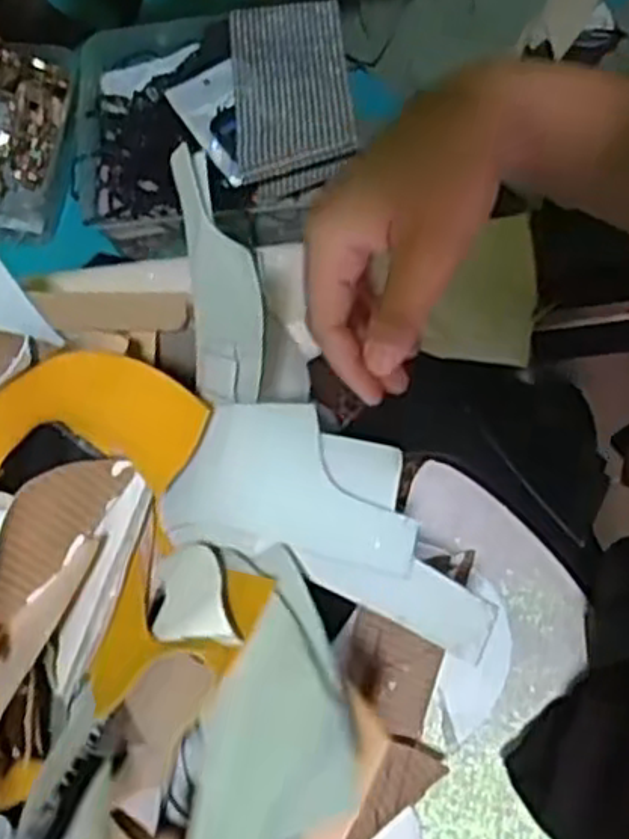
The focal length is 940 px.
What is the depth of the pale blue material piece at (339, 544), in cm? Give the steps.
Edges: (169, 485), (495, 620)
Actual size ≈ 15.4 cm
Size in the image = √((495 - 169)² + (620 - 485)²) = 353 px
Depth = focal length · actual size / size in the image = 940 · 15.4 / 353 = 41.0 cm
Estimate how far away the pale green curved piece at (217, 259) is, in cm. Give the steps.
Edges: (195, 150), (225, 404)
Actual size ≈ 12.2 cm
Size in the image = √((225 - 195)² + (404 - 150)²) = 256 px
Depth = focal length · actual size / size in the image = 940 · 12.2 / 256 = 44.8 cm
